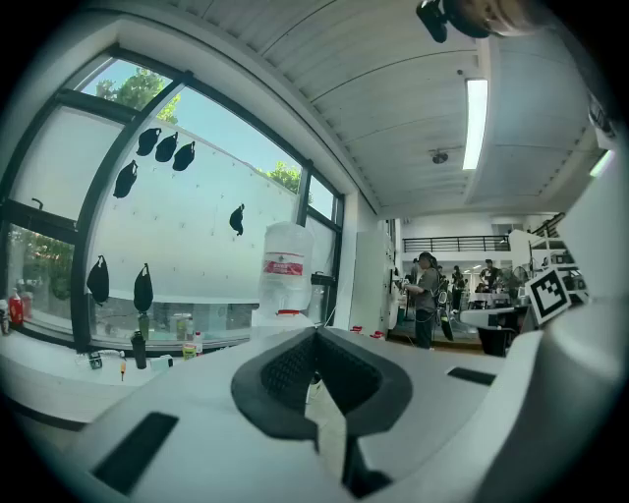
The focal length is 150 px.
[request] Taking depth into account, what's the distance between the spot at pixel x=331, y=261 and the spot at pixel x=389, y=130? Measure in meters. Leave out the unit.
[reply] 1.99
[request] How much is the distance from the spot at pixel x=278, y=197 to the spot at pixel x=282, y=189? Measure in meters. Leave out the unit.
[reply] 0.14
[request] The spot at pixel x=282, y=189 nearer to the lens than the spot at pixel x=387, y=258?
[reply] Yes.
